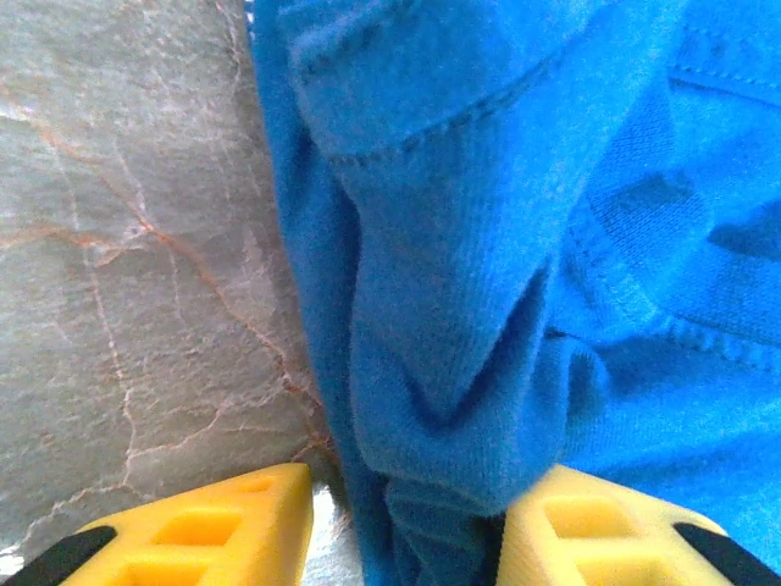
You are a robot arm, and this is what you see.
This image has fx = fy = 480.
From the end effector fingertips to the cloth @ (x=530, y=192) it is 61 mm.
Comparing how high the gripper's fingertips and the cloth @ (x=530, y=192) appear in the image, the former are lower.
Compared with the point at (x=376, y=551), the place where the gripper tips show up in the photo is higher.
